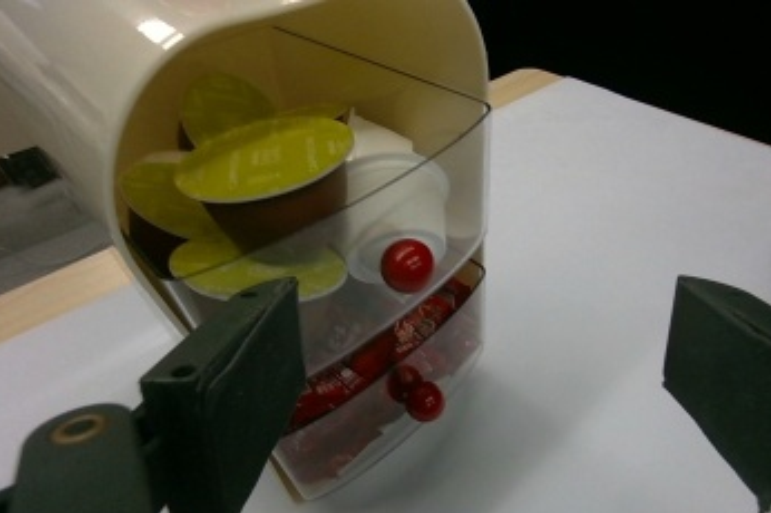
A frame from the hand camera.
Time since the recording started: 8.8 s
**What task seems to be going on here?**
The gripper seems to be reaching towards a small container with drawers, perhaps to open or close one.

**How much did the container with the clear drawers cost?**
I can't tell its price from the photo.

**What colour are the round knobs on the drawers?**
The knobs are red.

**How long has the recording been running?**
It has been running for 8.8 seconds.

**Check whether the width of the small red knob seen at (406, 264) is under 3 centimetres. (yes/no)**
yes

